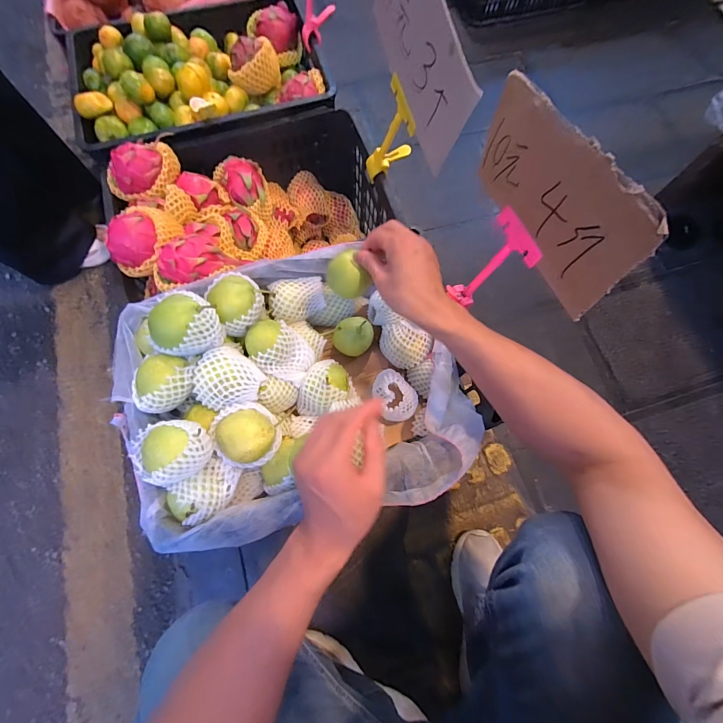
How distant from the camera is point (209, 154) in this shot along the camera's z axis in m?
0.642

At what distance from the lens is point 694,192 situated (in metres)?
0.861

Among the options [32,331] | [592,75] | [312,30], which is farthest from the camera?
[592,75]

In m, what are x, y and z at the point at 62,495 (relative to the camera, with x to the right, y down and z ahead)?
(-0.727, 0.326, 0.803)

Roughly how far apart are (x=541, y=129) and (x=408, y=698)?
879mm

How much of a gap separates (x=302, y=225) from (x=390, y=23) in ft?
1.275

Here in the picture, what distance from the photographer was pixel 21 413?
2.814ft

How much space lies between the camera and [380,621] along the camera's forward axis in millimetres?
631

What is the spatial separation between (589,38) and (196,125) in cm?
156.8

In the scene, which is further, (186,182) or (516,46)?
(516,46)

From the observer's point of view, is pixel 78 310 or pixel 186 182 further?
pixel 78 310

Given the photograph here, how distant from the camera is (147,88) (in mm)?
599

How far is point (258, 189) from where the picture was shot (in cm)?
66.0

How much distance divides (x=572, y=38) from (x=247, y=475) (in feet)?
6.017

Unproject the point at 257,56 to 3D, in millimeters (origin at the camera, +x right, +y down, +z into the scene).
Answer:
(-208, -610, 659)

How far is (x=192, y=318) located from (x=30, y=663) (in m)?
0.906

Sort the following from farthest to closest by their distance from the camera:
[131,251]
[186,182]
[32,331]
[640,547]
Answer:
[32,331] > [186,182] > [131,251] > [640,547]

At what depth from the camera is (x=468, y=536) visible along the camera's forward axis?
643mm

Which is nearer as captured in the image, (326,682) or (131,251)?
(326,682)

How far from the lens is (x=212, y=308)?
0.434 m

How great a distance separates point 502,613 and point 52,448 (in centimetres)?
104.8

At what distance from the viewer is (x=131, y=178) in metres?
0.556

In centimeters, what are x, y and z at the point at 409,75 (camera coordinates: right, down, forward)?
(6.3, -37.9, 43.7)
